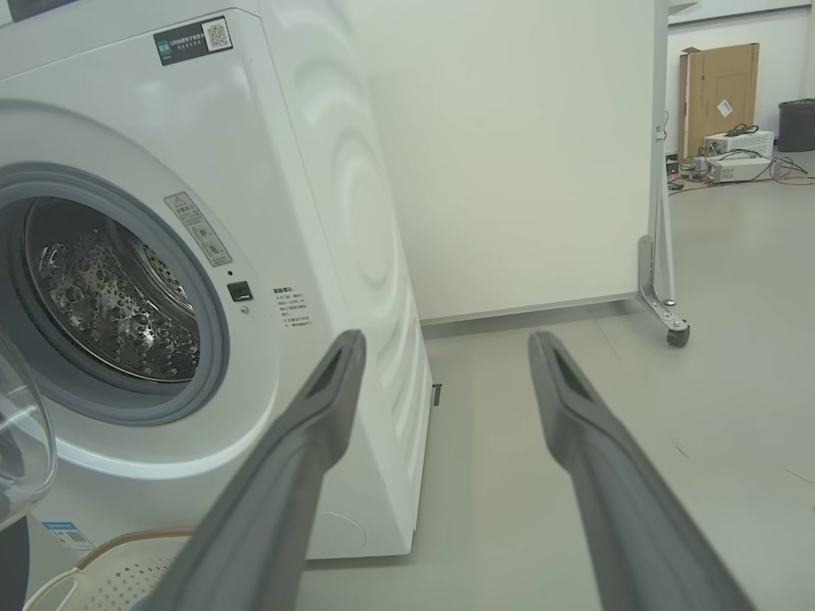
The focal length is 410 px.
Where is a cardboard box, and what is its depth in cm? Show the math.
Location: (716, 85)
Endpoints: (679, 99), (755, 100)
Span in the image = √((755 - 679)² + (100 - 99)²) = 76 px
True span ≈ 43.9 cm
Depth = focal length × true span / span in the image = 410 × 43.9 / 76 = 236.8 cm
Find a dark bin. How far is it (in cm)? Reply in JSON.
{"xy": [800, 123], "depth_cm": 222.9}
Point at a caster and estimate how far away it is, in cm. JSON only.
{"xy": [677, 334], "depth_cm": 94.5}
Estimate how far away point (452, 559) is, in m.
0.61
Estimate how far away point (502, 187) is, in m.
0.97
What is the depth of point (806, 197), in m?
1.67
